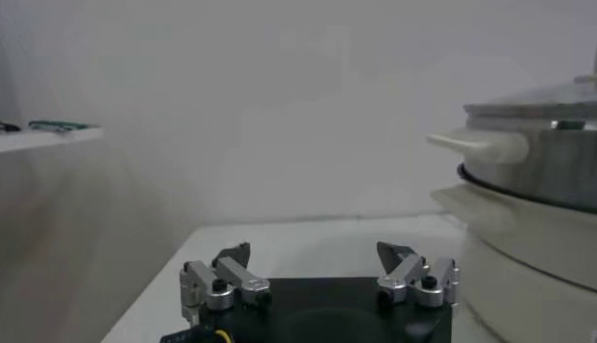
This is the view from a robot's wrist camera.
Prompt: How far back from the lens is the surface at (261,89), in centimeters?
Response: The surface at (261,89) appears at a camera distance of 59.1 cm.

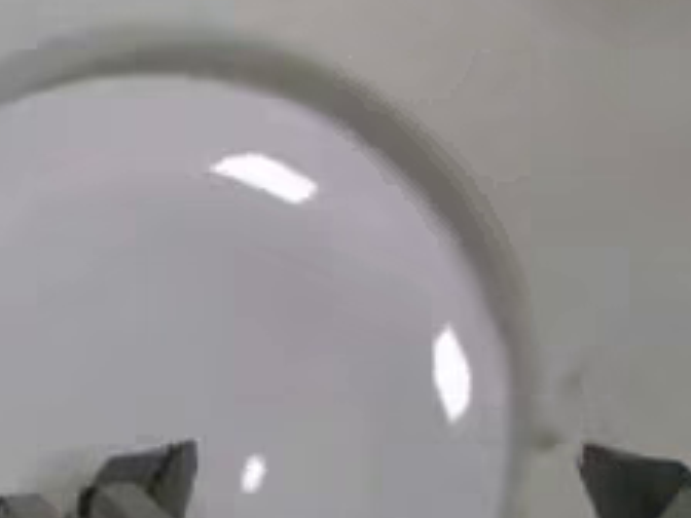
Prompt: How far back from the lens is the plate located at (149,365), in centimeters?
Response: The plate located at (149,365) appears at a camera distance of 45.3 cm.

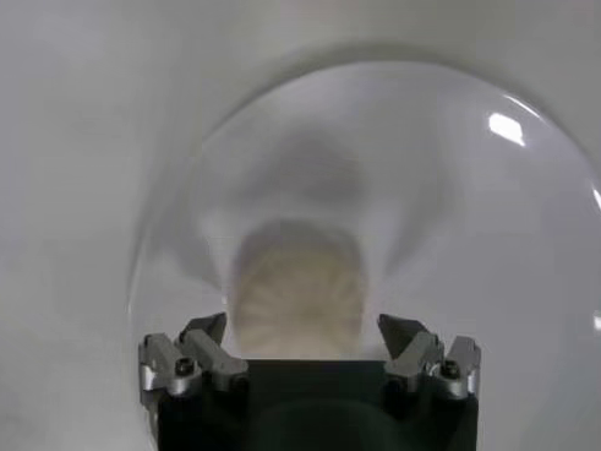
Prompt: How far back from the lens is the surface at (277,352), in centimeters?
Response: The surface at (277,352) appears at a camera distance of 26.4 cm.

